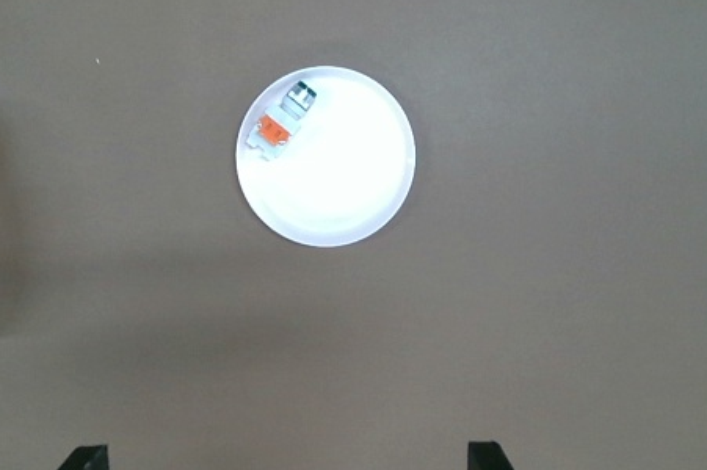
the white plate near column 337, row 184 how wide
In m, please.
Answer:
0.183 m.
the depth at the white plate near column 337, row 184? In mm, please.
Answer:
640 mm.
